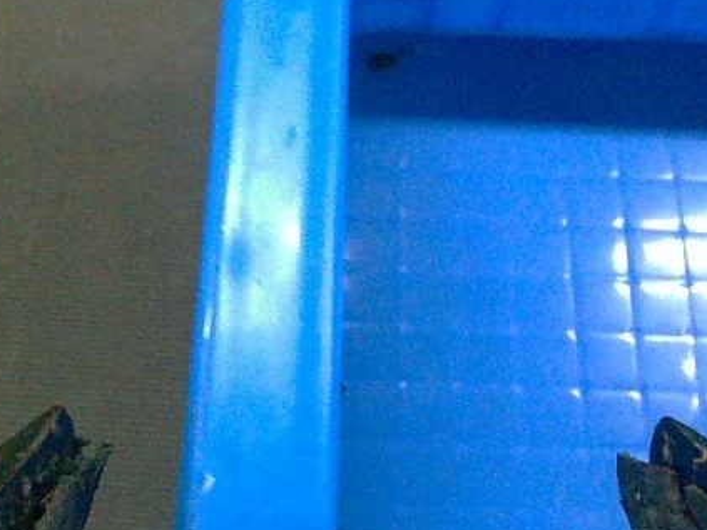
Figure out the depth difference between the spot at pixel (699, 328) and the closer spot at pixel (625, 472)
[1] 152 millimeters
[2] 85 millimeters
[1]
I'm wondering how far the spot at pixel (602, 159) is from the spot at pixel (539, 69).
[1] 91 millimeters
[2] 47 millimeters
[2]
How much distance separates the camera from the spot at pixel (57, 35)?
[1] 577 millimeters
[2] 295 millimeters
[2]
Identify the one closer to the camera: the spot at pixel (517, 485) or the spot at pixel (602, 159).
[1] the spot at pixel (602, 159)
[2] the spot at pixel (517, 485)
[2]
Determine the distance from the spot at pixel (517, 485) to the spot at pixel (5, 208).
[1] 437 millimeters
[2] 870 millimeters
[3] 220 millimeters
[3]
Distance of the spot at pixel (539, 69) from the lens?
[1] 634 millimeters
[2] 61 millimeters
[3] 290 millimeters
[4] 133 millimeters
[3]
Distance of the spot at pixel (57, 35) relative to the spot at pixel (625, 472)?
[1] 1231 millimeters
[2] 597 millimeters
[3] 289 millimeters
[3]
